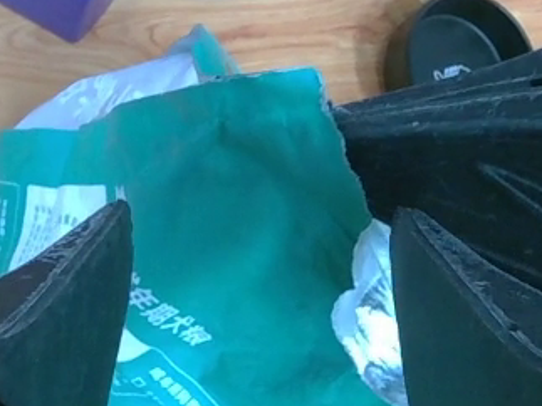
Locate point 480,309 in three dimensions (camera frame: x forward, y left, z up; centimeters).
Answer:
(9.4, -2.7, -1.3)

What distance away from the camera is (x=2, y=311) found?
91 mm

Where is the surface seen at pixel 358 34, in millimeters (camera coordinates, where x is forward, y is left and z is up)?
(577, -70, 137)

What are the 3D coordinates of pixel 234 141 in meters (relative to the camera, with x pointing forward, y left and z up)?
(0.155, 0.008, 0.013)

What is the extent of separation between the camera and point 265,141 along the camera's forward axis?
15.1cm

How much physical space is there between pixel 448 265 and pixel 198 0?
0.448 metres

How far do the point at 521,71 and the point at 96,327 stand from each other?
91 mm

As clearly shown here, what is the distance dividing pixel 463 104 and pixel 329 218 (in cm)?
3.9

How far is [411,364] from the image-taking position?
130mm

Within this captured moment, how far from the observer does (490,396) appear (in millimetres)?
88

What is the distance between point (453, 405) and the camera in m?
0.104

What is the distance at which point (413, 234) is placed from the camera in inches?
5.13

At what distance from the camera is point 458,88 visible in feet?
0.464

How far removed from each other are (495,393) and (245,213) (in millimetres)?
87

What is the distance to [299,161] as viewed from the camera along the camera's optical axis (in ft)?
0.491

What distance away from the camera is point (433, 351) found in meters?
0.115
